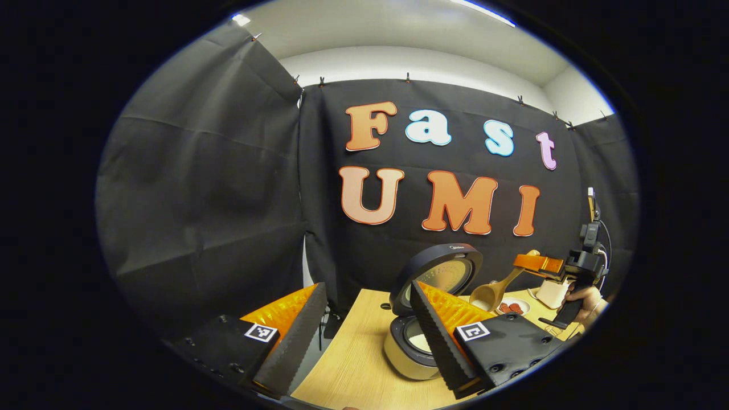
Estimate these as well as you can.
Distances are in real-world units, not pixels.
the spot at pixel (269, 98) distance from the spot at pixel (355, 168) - 0.615 meters
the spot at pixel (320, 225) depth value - 0.996 meters
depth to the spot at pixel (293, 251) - 0.873 meters
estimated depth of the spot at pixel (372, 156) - 0.867 meters
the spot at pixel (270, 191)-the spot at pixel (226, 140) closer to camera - the spot at pixel (226, 140)
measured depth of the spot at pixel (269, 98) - 0.634 meters
